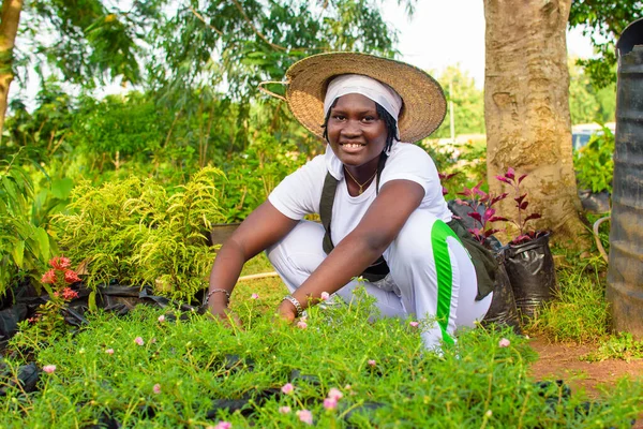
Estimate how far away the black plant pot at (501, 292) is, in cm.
330.5
